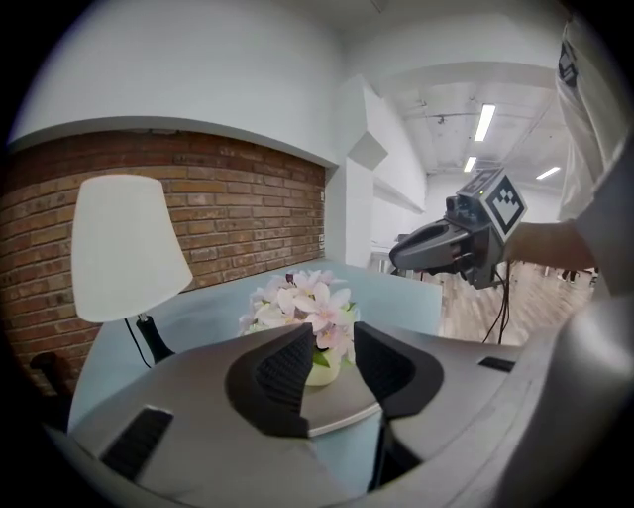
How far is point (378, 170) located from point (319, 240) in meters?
0.89

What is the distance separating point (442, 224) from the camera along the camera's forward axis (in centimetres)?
18.2

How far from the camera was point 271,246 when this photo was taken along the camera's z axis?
0.75m

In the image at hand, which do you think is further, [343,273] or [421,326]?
[343,273]

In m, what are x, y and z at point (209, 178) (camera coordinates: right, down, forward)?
(-0.475, -0.304, 0.497)

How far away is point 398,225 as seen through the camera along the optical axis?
2.15 metres

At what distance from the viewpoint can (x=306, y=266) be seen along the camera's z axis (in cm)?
83.7

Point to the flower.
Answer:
[303, 302]

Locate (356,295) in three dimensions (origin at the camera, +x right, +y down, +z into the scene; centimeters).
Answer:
(11.7, 15.9, 52.2)

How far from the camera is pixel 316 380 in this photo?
194mm

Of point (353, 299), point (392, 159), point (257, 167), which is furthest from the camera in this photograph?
point (392, 159)

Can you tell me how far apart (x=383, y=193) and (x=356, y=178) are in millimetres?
874

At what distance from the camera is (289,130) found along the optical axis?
58.2cm

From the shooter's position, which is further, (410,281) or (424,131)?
(424,131)

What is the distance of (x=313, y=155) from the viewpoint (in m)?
0.72

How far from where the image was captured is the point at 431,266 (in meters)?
0.16

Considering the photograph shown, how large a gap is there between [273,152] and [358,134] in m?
0.50

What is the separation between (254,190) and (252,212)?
4.33 inches
